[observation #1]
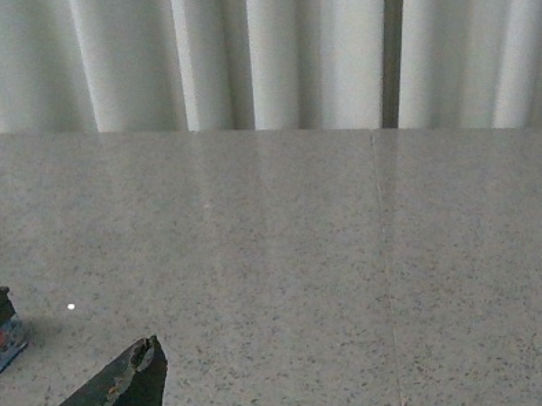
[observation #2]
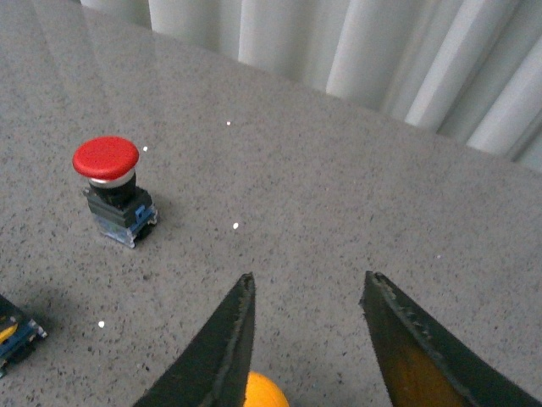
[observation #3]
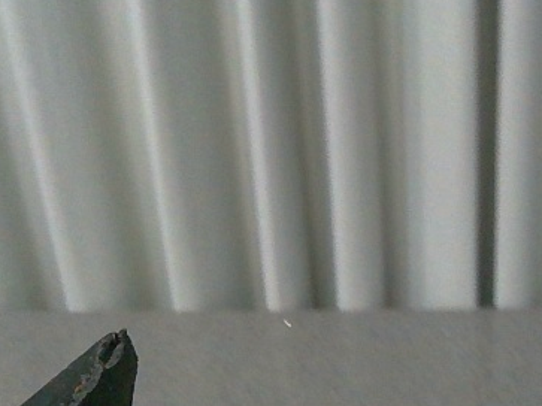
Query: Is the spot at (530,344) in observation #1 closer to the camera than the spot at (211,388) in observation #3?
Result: Yes.
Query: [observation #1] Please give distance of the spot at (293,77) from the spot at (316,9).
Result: 85 mm.
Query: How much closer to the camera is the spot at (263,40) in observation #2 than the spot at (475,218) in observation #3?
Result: 160 mm.
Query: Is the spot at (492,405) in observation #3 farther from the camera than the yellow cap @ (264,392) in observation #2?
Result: Yes.
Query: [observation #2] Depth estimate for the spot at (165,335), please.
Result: 219 mm.
